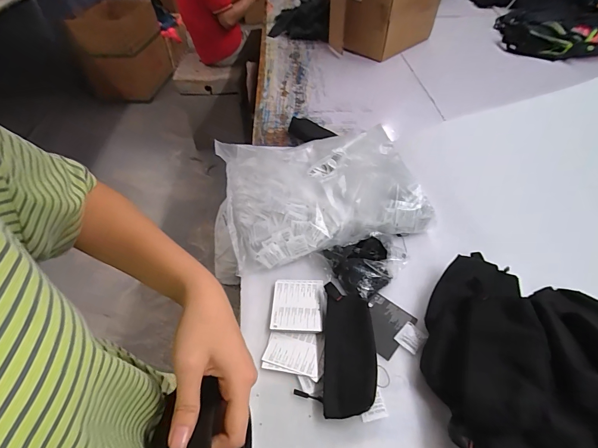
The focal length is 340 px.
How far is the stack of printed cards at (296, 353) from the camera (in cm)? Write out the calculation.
Endpoints: (261, 358), (323, 358)
Physical size ≈ 10.3 cm
Size in the image = 323 - 261 = 62 px
Distance = focal length · physical size / size in the image = 340 · 10.3 / 62 = 56.5 cm
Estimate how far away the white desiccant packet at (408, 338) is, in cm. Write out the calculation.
Endpoints: (400, 329), (421, 347)
Physical size ≈ 4.8 cm
Size in the image = √((421 - 400)² + (347 - 329)²) = 28 px
Distance = focal length · physical size / size in the image = 340 · 4.8 / 28 = 58.3 cm
